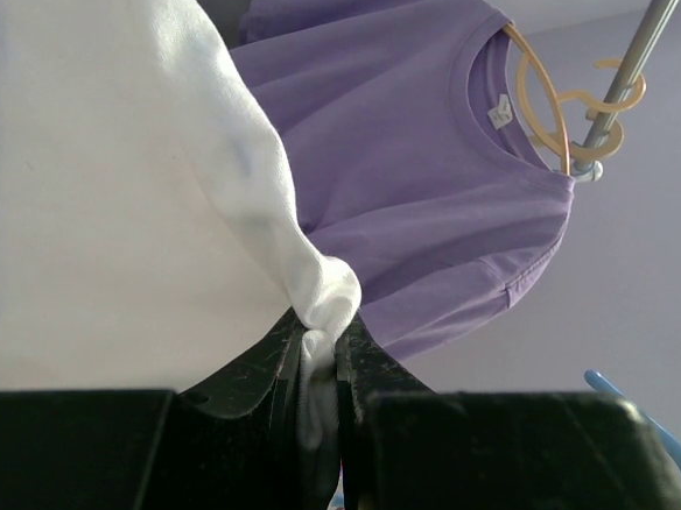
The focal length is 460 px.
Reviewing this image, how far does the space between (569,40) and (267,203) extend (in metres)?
0.895

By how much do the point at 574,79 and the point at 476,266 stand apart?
1.916ft

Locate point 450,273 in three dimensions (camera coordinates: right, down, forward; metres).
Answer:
(0.099, 0.016, 0.412)

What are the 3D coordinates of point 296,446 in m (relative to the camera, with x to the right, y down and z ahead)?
(-0.009, 0.038, 0.088)

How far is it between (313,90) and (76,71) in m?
0.369

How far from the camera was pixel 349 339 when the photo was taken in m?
0.108

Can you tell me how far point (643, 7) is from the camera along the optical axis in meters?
0.814

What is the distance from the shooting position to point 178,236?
16.2 cm

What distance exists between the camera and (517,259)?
41.6cm

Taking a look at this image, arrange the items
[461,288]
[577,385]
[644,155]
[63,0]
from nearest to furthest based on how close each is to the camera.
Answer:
[63,0] → [461,288] → [577,385] → [644,155]

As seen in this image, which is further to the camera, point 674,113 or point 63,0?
point 674,113

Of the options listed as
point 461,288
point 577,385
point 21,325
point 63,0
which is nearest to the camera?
point 63,0

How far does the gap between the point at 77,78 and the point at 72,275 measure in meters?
0.071

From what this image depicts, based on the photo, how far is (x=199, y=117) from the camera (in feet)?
0.473

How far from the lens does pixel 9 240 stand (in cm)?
17.1

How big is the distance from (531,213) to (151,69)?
37.2 centimetres

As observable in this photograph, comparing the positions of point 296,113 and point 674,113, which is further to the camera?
point 674,113

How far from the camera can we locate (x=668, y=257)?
27.19 inches

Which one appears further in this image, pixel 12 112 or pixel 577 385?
pixel 577 385

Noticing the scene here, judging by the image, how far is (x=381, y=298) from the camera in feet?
1.330

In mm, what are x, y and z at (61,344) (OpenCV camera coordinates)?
(-107, 34, 173)

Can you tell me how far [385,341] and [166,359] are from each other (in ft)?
0.827

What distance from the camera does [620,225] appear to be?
2.350 ft
